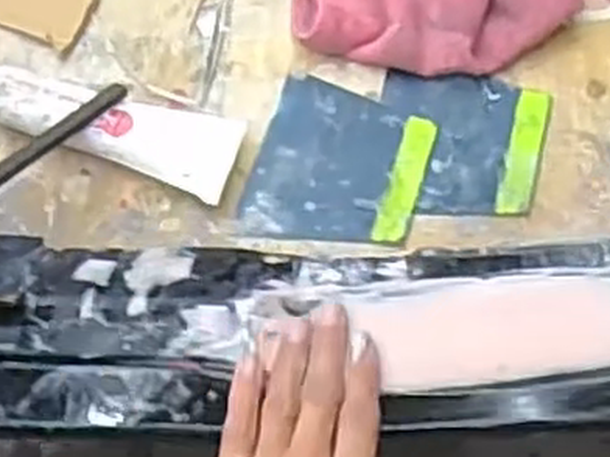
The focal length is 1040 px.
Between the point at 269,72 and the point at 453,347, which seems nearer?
the point at 453,347

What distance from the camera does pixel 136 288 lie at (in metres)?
0.525

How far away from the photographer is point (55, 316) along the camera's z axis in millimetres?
517

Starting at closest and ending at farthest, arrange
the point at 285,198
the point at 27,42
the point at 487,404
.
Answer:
the point at 487,404, the point at 285,198, the point at 27,42

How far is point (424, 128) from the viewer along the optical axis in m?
0.609

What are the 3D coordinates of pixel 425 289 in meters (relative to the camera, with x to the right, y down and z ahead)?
(0.061, 0.031, 0.522)

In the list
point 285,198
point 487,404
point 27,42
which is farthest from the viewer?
point 27,42

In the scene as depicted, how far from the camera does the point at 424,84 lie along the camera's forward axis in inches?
24.60

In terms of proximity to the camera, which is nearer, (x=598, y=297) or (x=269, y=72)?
(x=598, y=297)

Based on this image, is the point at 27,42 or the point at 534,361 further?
the point at 27,42

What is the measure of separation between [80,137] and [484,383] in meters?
0.274

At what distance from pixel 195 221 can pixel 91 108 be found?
9.0 cm

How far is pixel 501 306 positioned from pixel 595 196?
107 millimetres

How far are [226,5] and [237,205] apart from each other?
0.147 metres

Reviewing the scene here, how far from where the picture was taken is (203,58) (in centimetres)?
65.3

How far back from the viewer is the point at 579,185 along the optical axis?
583mm

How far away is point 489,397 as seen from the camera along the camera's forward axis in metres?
0.500

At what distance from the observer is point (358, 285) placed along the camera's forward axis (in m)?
0.526

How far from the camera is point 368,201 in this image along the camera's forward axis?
23.47 inches

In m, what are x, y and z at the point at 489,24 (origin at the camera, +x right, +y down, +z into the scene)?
(0.110, -0.122, 0.618)

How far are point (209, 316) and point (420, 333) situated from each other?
0.343 feet

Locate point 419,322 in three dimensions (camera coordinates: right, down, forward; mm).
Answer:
(56, 46, 511)

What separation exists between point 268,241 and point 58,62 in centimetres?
19.1
